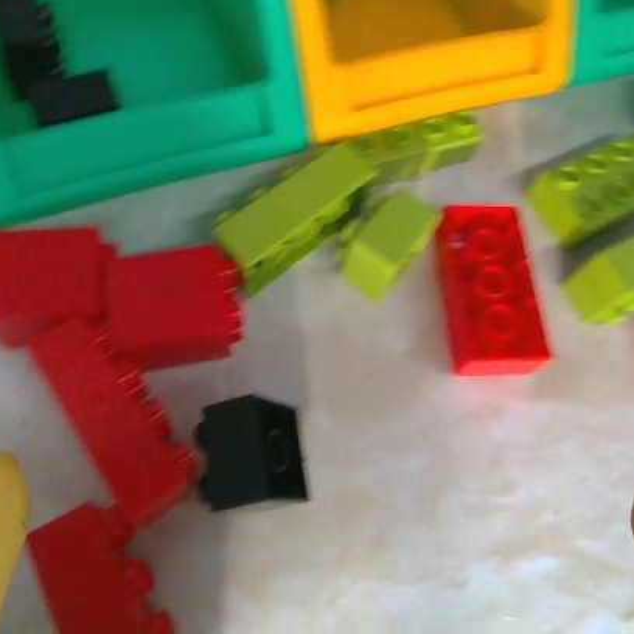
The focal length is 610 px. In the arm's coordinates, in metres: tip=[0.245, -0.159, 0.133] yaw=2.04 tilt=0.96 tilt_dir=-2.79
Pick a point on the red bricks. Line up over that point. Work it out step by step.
Red bricks: at (111, 418)
Spot straight below the gripper: (268, 545)
Gap right in the image ≈ -0.051 m
Gap up in the image ≈ 0.032 m
Image right, in the arm's axes = (cos(yaw), sin(yaw)) = (cos(2.04), sin(2.04)) = (-0.452, 0.892)
Image up, in the arm's axes = (-sin(yaw), cos(yaw)) = (-0.892, -0.452)
Move = gap right × image right + gap up × image up = -0.051 × (-0.452, 0.892) + 0.032 × (-0.892, -0.452) = (-0.005, -0.060) m
Target = tip + move = (0.245, -0.159) + (-0.005, -0.060) = (0.240, -0.219) m
Distance to move = √((-0.005)² + (-0.060)²) = 0.060 m
Lined up before moving (within 0.02 m)? 0.060 ≥ 0.02, so no
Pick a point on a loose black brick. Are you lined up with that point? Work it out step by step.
Loose black brick: at (254, 452)
Spot straight below the gripper: (268, 545)
Gap right in the image ≈ -0.008 m
Gap up in the image ≈ 0.022 m
Image right, in the arm's axes = (cos(yaw), sin(yaw)) = (cos(2.04), sin(2.04)) = (-0.452, 0.892)
Image up, in the arm's axes = (-sin(yaw), cos(yaw)) = (-0.892, -0.452)
Move = gap right × image right + gap up × image up = -0.008 × (-0.452, 0.892) + 0.022 × (-0.892, -0.452) = (-0.016, -0.017) m
Target = tip + move = (0.245, -0.159) + (-0.016, -0.017) = (0.229, -0.176) m
Distance to move = √((-0.016)² + (-0.017)²) = 0.023 m
Lined up (within 0.02 m)? 0.023 ≥ 0.02, so no
